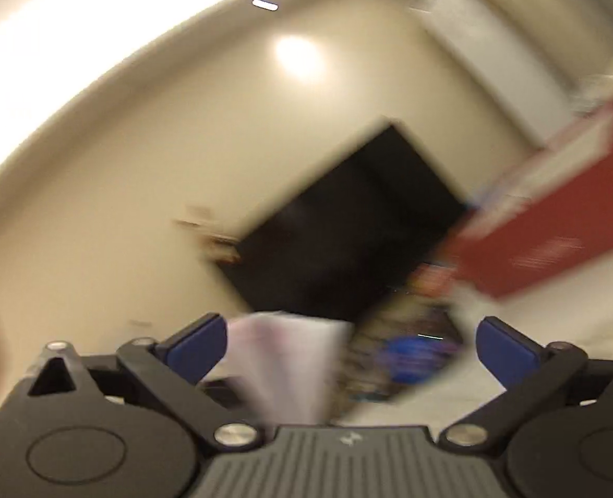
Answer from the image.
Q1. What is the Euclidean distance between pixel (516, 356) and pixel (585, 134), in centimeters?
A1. About 58.3 cm

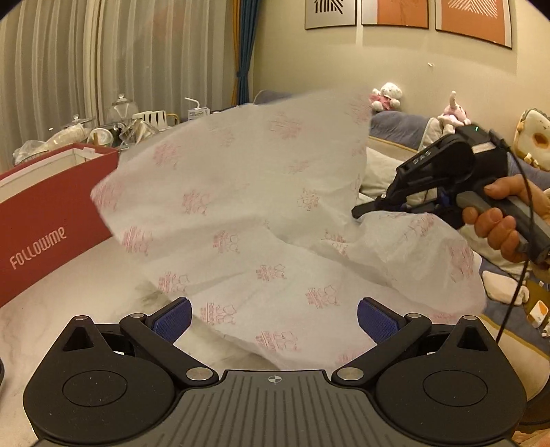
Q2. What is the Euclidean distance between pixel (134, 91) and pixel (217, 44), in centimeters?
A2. About 84.9 cm

